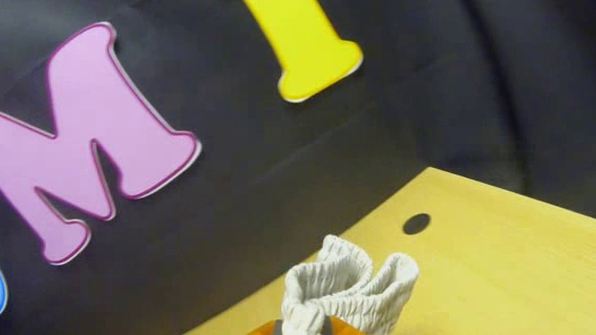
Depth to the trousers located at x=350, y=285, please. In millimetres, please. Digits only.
162
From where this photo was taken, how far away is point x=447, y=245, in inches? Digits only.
17.8
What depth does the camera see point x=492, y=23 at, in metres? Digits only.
0.577
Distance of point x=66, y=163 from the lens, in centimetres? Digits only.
46.2
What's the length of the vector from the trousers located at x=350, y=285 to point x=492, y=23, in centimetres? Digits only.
71.1
